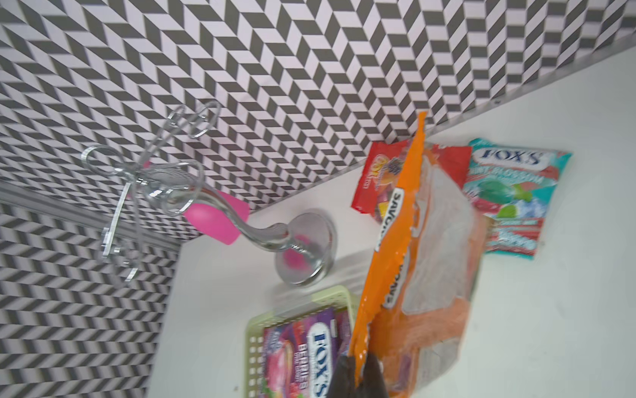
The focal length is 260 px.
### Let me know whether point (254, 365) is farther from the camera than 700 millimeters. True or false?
False.

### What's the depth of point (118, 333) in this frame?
668 millimeters.

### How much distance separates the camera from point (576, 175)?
319 millimeters.

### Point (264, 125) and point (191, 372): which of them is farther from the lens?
Point (191, 372).

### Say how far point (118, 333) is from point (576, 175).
986 millimeters.

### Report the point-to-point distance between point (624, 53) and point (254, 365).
719 millimeters.

